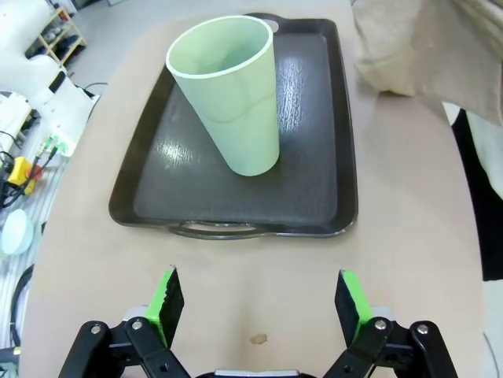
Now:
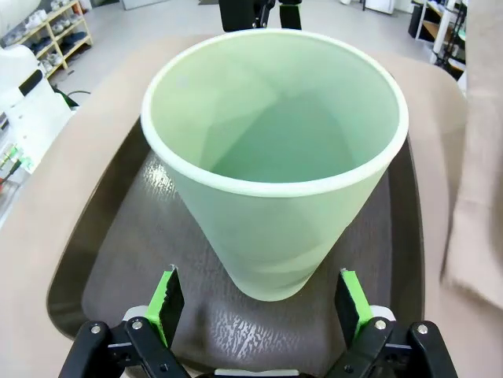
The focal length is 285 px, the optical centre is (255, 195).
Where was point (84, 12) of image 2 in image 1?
[71, 16]
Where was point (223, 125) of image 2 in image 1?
[203, 70]
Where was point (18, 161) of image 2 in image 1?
[54, 147]
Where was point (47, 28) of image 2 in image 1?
[40, 39]
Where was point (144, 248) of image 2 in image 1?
[171, 164]
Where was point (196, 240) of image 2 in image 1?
[204, 152]
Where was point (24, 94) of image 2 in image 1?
[54, 92]
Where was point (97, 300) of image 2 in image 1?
[142, 203]
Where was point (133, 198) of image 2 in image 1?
[159, 137]
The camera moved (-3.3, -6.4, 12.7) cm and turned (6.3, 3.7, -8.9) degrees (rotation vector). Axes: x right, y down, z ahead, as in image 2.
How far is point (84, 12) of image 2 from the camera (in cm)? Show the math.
Same point in image 1: (71, 16)
Lens distortion: too large to triangulate
Depth ≈ 336.7 cm
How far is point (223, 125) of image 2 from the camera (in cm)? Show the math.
Same point in image 1: (203, 70)
Lens distortion: too large to triangulate
Depth ≈ 13.2 cm
